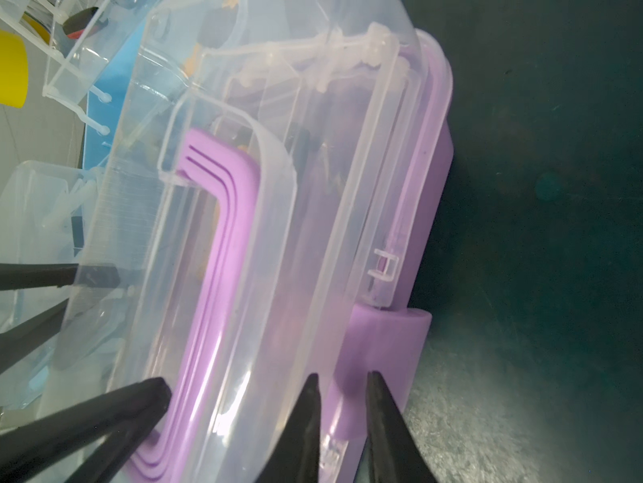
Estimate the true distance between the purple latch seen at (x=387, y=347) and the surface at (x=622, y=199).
13.7 cm
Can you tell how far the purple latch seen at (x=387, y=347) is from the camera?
11.2 cm
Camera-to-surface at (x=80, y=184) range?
26.5 cm
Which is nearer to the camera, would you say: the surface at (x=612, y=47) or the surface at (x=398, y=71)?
the surface at (x=398, y=71)
